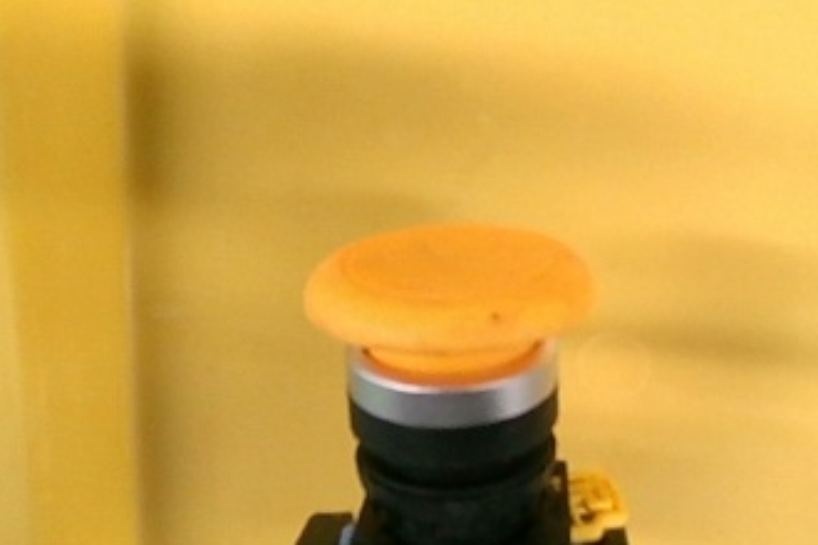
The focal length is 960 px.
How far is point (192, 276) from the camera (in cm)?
21.1
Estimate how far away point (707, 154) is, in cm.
19.3
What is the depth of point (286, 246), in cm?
20.7
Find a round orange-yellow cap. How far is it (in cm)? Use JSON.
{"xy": [454, 303], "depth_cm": 13.1}
